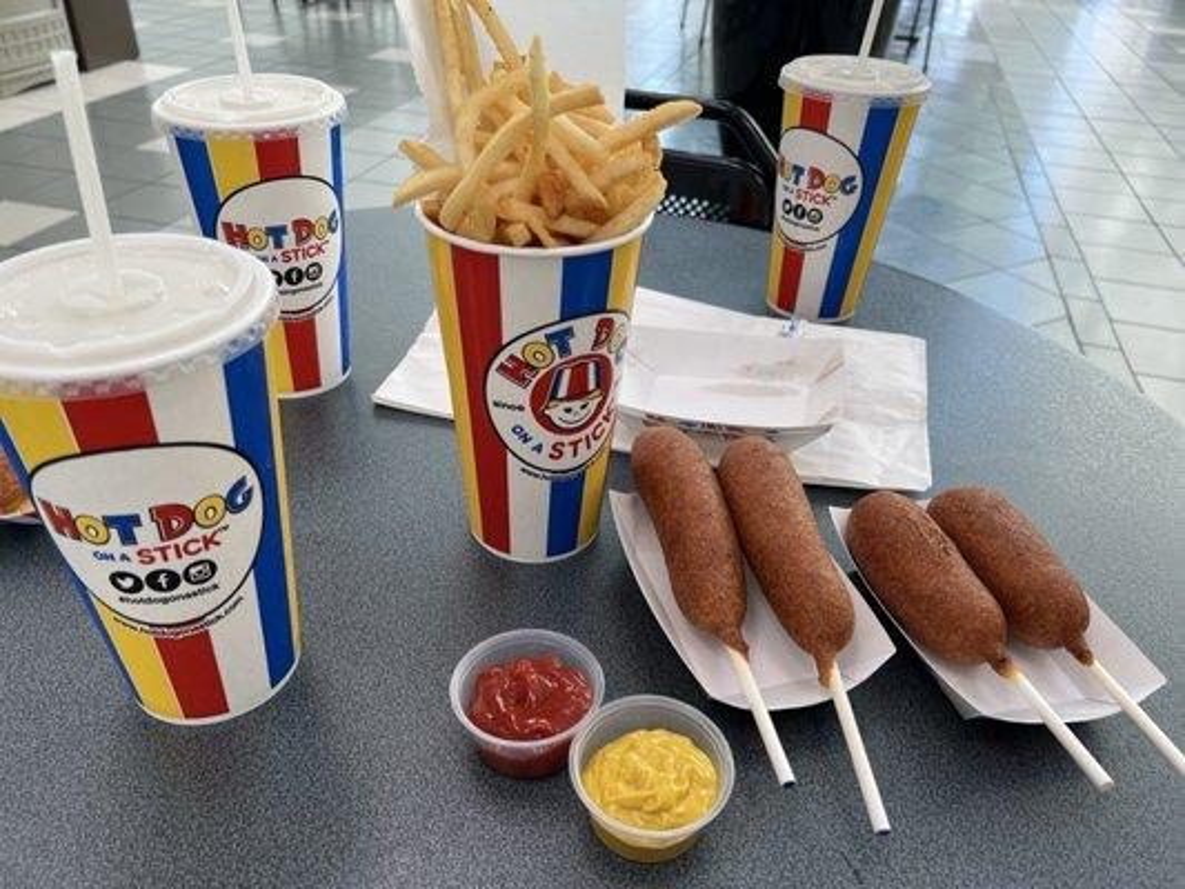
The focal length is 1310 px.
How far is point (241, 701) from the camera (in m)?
0.548
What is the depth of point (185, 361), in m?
0.453
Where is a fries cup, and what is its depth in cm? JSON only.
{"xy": [532, 383], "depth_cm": 57.9}
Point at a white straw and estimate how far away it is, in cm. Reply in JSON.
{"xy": [87, 172], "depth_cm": 44.5}
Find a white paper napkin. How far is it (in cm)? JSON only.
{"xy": [832, 456], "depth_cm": 70.9}
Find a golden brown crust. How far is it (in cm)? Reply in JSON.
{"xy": [785, 550], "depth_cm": 56.2}
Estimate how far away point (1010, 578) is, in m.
0.563
